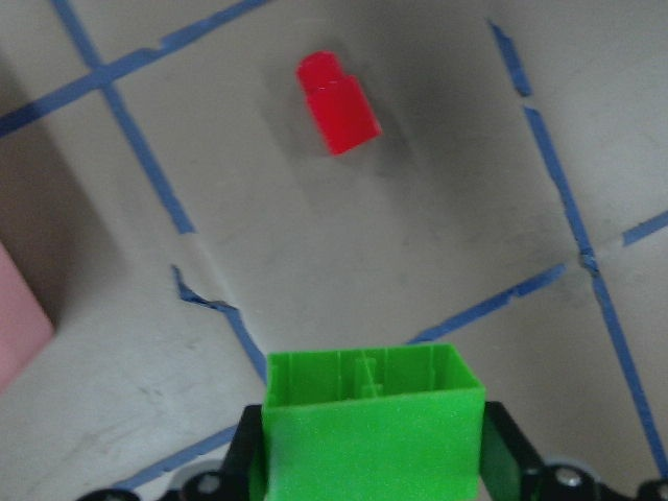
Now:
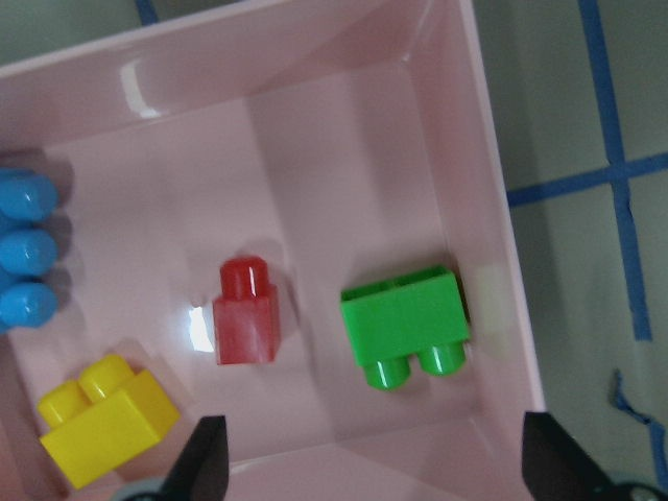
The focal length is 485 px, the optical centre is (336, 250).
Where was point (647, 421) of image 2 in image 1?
[215, 306]
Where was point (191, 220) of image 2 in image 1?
out of view
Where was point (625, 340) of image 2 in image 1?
[170, 236]
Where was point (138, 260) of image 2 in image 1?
out of view
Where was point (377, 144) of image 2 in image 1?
out of view
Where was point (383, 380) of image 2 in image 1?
out of view
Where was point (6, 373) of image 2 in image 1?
out of view
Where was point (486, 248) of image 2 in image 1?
out of view
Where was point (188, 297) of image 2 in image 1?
out of view
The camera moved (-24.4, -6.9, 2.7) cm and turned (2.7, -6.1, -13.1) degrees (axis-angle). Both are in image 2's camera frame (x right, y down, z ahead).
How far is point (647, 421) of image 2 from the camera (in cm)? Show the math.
Same point in image 1: (215, 306)
Lens distortion: small
With the camera's turn undone = (215, 306) rotated by (-2.7, 6.1, 13.1) degrees = (256, 305)
Parallax in x = 256 - 647 = -391 px
Pixels from centre = 256 - 336 = -80 px
Depth = (focal length · move right - pixels from centre · move ahead) / parallax = (485 · (-24.4) - (-80) · 2.7) / (-391) = (-11834 - (-216)) / (-391) = -11618 / (-391) = 29.7 cm
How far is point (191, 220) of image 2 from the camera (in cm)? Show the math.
Same point in image 1: out of view, so can't triangulate
Depth ≈ 29.0 cm
